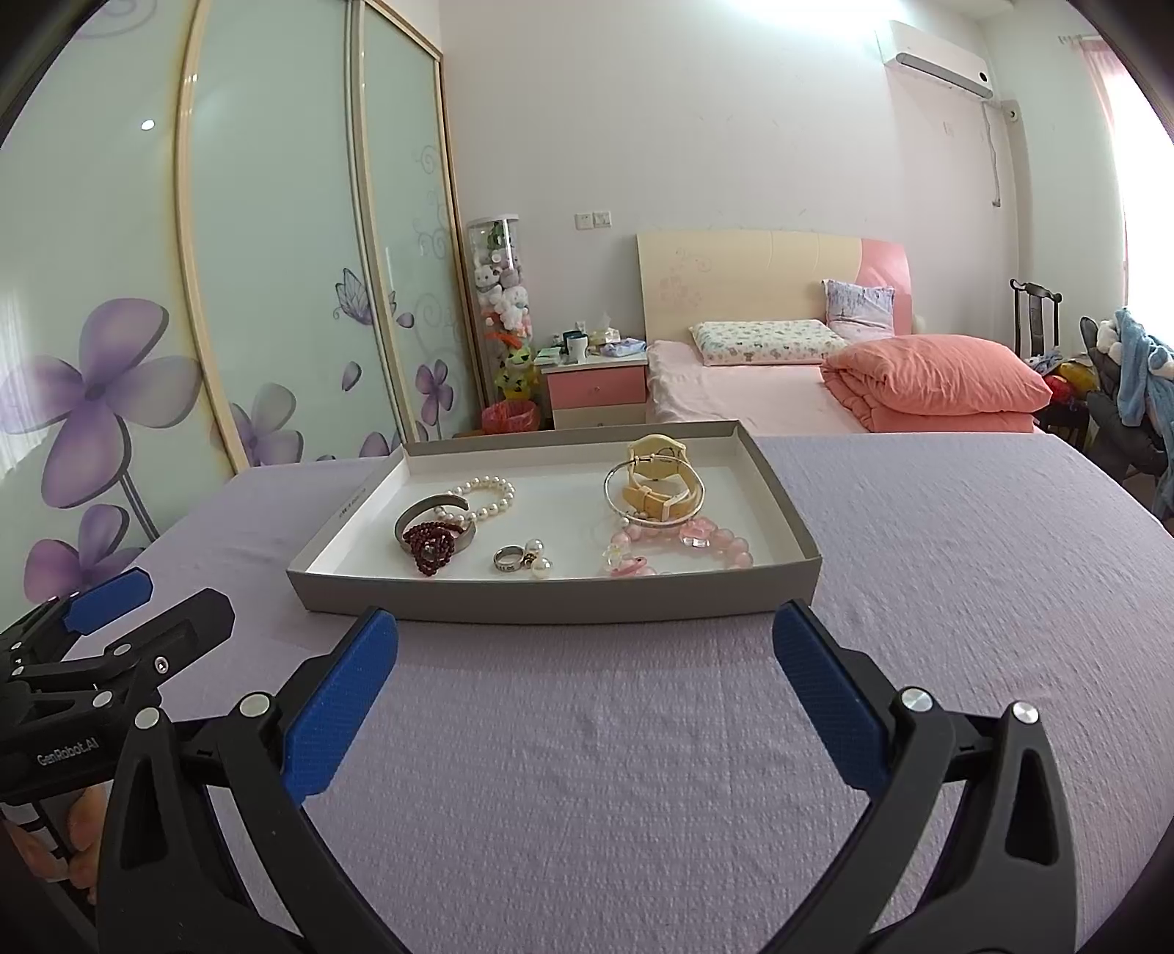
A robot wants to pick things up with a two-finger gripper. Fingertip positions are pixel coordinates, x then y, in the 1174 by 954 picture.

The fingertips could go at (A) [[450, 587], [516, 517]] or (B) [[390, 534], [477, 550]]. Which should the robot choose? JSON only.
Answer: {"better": "B", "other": "misses"}

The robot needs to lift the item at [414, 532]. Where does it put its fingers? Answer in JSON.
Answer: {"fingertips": [[400, 568], [473, 508]]}

